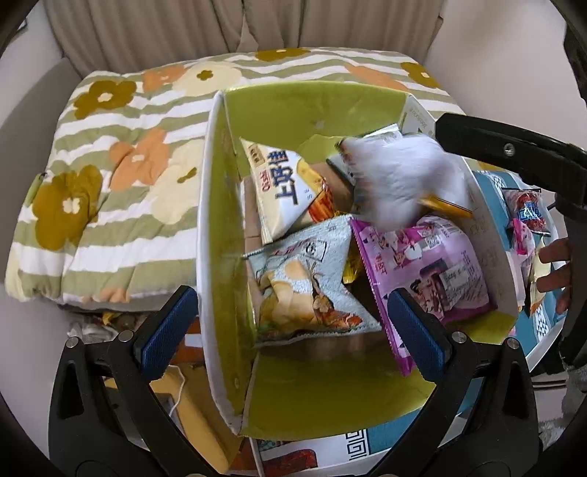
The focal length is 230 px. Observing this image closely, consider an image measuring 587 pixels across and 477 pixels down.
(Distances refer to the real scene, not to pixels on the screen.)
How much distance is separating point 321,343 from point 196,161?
0.54 m

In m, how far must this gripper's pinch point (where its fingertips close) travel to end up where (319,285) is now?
0.06

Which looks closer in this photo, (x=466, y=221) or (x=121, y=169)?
(x=466, y=221)

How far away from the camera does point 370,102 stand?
0.26 m

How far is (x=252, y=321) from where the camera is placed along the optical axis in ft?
0.73

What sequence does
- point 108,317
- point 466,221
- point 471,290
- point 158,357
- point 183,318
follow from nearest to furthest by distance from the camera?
1. point 158,357
2. point 183,318
3. point 471,290
4. point 466,221
5. point 108,317

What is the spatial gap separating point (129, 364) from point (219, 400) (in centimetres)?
8.2

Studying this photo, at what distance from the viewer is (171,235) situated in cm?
46.7

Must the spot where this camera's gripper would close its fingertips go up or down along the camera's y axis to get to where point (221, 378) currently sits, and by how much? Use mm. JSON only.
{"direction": "down", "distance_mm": 55}

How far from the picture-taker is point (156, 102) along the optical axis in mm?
676

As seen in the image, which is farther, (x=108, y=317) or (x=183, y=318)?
(x=108, y=317)

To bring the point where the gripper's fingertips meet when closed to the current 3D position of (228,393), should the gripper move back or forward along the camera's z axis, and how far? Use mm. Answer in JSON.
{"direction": "back", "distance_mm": 23}

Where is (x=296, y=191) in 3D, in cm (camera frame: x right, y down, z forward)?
(0.3, -3.4, 20.8)

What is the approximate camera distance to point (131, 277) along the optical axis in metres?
0.42

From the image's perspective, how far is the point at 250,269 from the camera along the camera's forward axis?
0.829 feet

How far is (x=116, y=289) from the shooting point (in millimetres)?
410

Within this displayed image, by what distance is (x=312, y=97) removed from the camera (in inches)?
9.59

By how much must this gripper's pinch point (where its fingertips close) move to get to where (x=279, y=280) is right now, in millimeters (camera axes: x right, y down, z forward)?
(-11, 7, 45)

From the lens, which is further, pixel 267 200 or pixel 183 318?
pixel 267 200

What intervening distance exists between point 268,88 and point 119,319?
1.00m

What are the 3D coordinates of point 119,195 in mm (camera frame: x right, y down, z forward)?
(-498, -94, 501)

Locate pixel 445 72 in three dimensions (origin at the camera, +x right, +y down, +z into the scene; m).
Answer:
(0.937, -0.955, 0.897)

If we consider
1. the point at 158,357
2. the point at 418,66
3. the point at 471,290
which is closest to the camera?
the point at 158,357

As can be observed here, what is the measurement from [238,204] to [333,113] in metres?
0.17

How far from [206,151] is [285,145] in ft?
0.47

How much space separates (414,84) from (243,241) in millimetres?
1130

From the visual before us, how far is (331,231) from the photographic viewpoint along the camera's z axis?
20.4 cm
